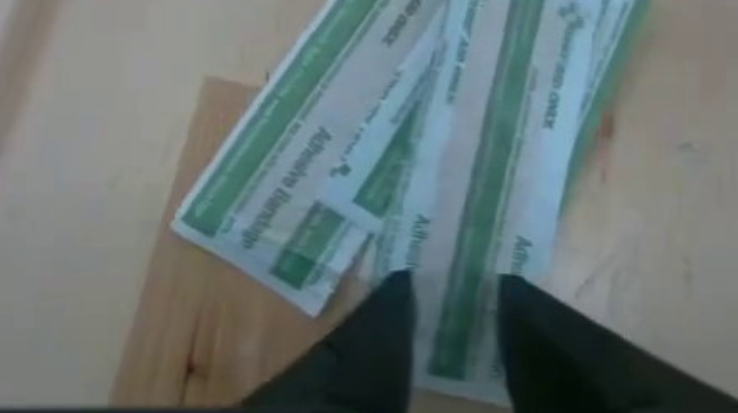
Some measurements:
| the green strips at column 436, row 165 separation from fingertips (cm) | 3.1 |
